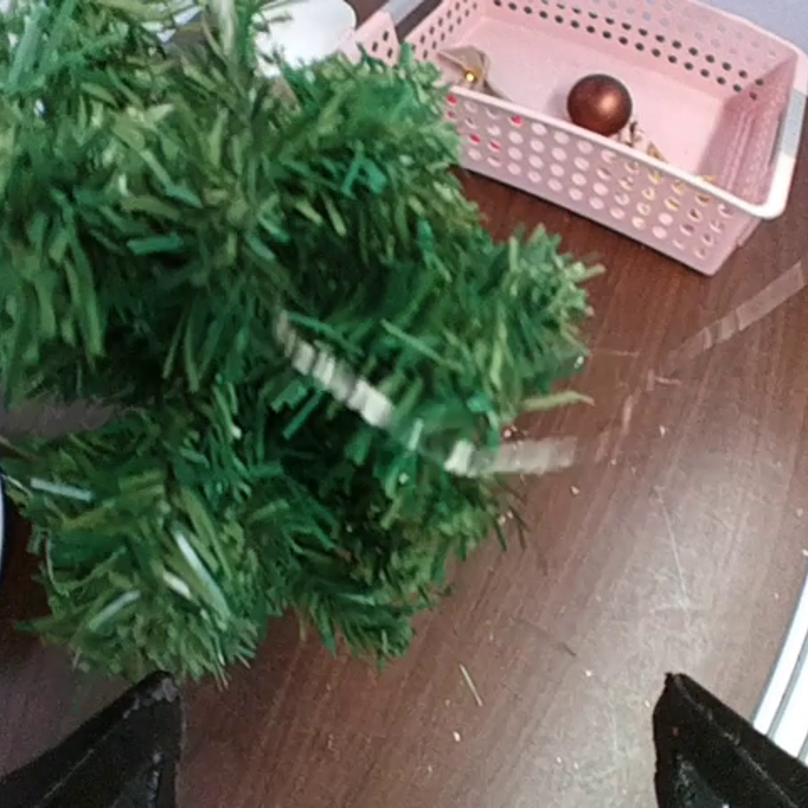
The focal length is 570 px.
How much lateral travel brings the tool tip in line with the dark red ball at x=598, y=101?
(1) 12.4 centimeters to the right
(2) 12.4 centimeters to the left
1
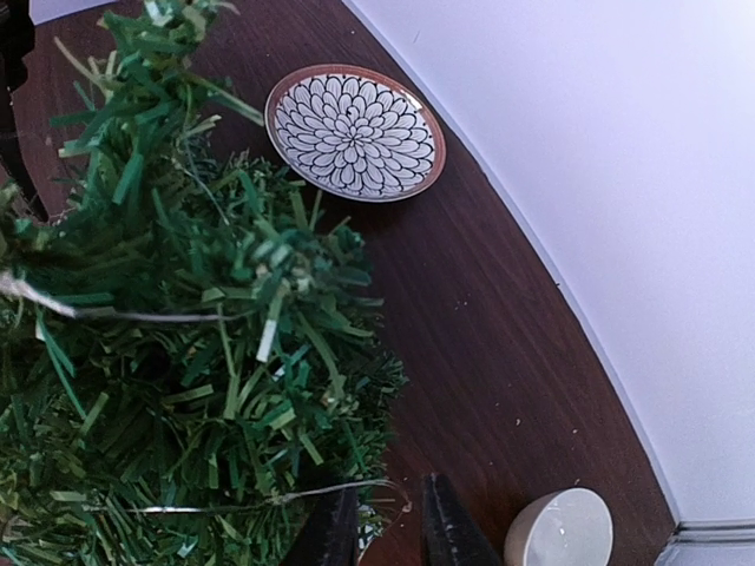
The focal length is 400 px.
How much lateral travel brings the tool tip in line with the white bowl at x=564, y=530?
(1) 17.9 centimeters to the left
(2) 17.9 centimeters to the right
2
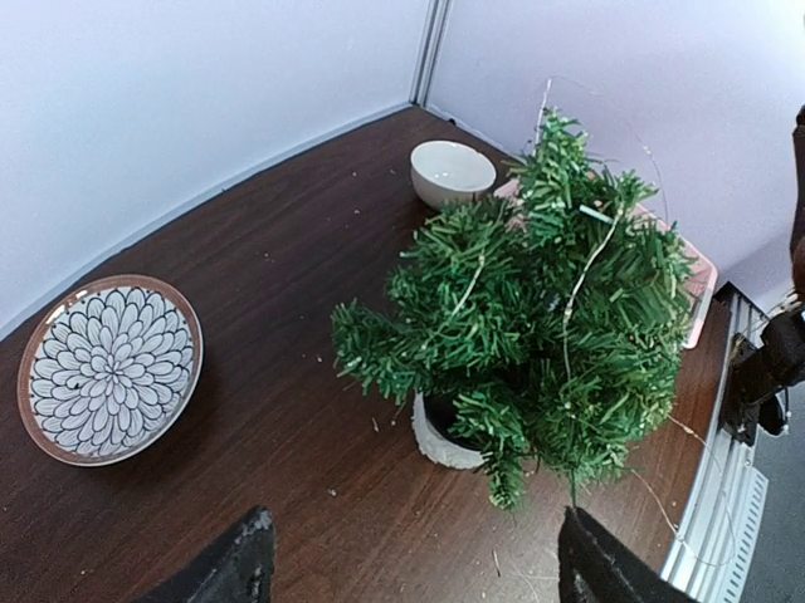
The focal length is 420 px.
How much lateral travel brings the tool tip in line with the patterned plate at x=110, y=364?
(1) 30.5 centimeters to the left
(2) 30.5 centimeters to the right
1
